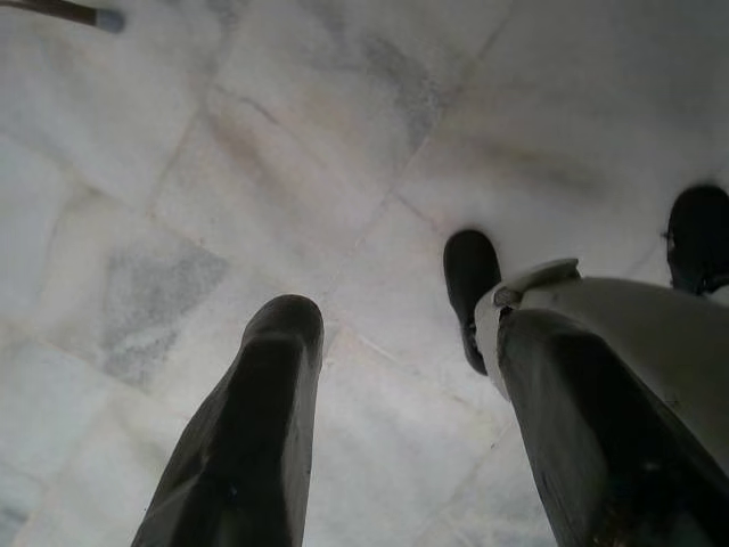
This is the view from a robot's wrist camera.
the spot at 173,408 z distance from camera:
72 cm
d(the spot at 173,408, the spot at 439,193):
52 cm
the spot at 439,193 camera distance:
62 cm
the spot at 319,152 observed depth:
63 cm
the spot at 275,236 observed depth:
66 cm
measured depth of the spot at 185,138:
65 cm
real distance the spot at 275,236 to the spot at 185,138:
18 cm
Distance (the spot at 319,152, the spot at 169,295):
31 cm
